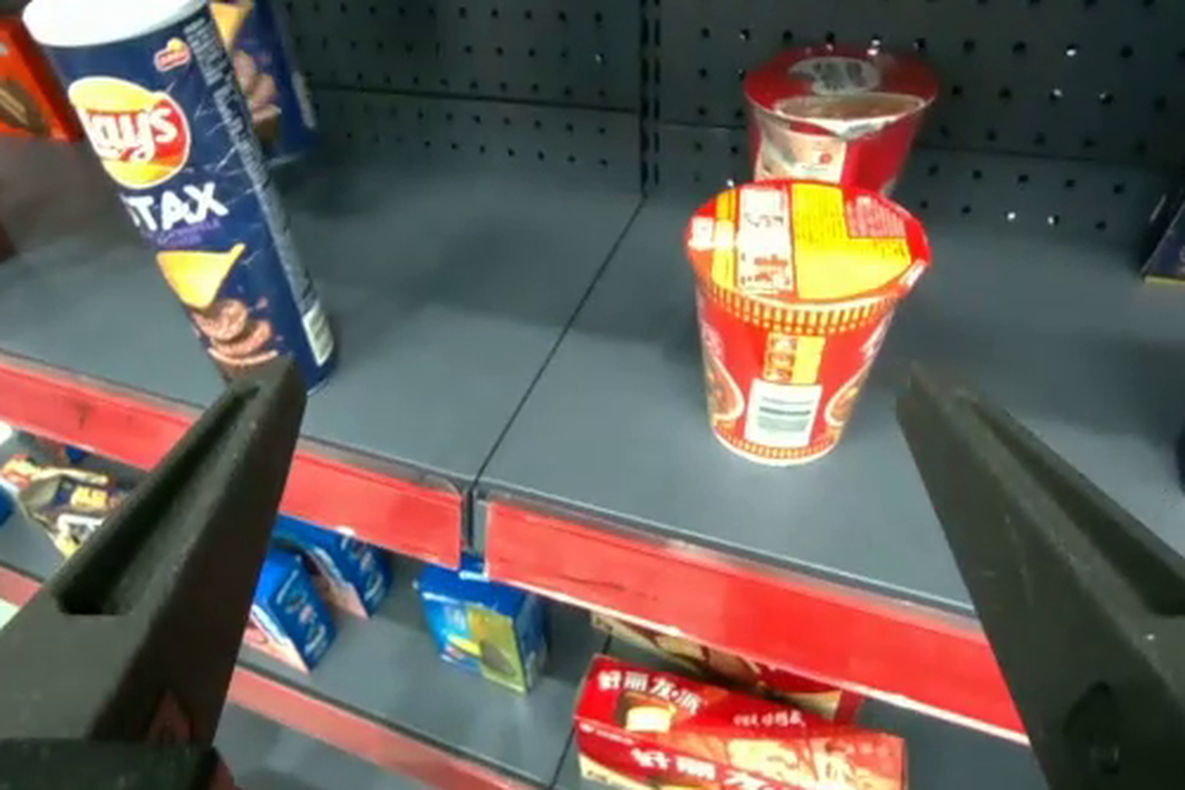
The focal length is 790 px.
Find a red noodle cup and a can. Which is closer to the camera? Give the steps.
Red noodle cup: at (843, 98), depth ≈ 43.2 cm
Can: at (126, 31), depth ≈ 30.0 cm
Compare the depths: 30.0 < 43.2
Closer to the camera: can
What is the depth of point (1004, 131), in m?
0.482
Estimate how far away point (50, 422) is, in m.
0.496
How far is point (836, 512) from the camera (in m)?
0.356
